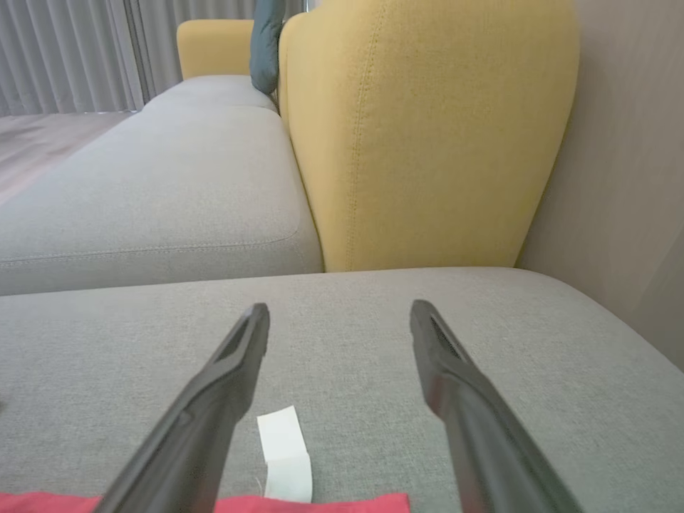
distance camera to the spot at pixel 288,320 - 314 millimetres.
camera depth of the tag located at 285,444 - 205 millimetres.
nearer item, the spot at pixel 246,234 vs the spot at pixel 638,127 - The spot at pixel 638,127.
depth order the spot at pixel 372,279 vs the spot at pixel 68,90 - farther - The spot at pixel 68,90.
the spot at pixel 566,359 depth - 294 millimetres.
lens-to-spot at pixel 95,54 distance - 2944 millimetres.
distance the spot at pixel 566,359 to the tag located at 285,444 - 244 millimetres.
